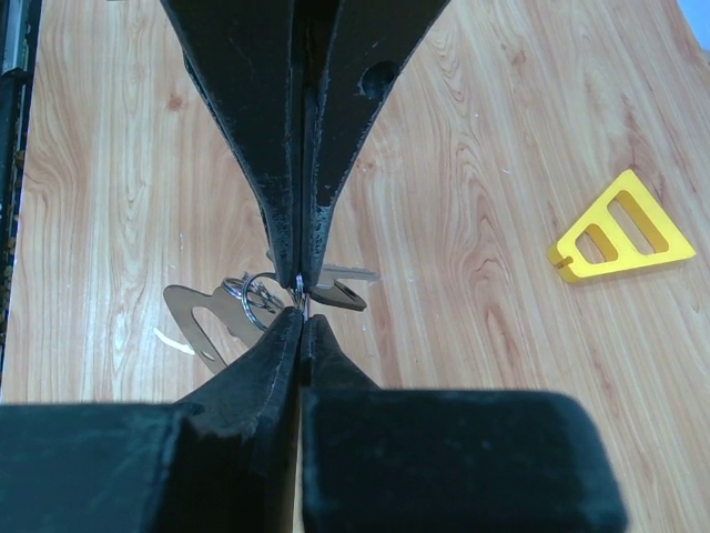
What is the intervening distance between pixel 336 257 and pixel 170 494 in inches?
13.64

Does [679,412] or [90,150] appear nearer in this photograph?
[90,150]

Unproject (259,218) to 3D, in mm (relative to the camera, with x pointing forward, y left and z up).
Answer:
(380, 78, 39)

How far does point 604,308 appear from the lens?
420 mm

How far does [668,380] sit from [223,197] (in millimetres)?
395

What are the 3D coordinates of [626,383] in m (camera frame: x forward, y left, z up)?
(0.399, -0.219, -0.095)

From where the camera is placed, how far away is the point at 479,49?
50.3 cm

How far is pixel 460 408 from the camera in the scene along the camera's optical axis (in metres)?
0.034

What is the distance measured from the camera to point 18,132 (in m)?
0.362

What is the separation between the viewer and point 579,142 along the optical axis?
48.5 centimetres

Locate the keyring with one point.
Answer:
(178, 303)

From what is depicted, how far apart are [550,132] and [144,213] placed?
387 millimetres

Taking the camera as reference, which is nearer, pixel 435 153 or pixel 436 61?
pixel 435 153

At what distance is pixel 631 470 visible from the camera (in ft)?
1.224

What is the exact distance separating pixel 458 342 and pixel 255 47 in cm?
33.0

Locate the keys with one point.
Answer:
(342, 295)

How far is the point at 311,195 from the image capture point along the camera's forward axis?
0.117 m

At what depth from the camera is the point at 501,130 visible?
46.9 cm

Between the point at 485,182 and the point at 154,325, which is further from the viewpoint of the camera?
the point at 485,182
